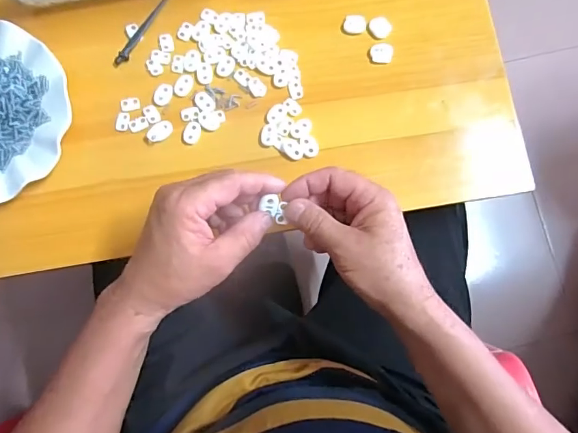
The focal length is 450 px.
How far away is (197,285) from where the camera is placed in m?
0.322

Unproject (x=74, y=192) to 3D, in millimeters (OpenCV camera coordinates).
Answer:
(-208, -23, 437)

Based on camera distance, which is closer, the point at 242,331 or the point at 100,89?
the point at 100,89

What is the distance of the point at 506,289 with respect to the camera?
100.4 centimetres

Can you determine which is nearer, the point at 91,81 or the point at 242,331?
the point at 91,81

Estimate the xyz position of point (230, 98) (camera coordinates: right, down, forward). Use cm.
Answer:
(-5.9, -12.0, 45.6)

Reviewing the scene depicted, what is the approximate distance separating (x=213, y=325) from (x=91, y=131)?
237mm

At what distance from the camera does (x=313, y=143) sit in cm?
44.9

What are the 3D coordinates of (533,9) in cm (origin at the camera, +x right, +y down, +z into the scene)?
(59.5, -50.4, 109.8)

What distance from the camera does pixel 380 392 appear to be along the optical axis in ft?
1.566

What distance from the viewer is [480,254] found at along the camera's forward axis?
1.031 meters

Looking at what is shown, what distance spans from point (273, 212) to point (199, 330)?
20.2 cm

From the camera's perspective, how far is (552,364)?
95.0cm

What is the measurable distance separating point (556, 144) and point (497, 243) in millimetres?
287

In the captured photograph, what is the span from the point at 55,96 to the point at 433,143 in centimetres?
37.7

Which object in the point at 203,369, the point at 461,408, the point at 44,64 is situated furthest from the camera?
the point at 203,369

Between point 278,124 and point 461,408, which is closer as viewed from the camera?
point 461,408

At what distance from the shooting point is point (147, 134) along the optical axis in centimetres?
44.0

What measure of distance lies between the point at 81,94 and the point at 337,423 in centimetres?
39.0

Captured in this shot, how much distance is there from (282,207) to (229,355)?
0.704ft

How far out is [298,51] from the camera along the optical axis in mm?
466

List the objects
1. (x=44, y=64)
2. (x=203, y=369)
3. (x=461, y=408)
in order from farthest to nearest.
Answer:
1. (x=203, y=369)
2. (x=44, y=64)
3. (x=461, y=408)

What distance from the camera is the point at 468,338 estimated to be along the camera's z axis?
1.076 feet
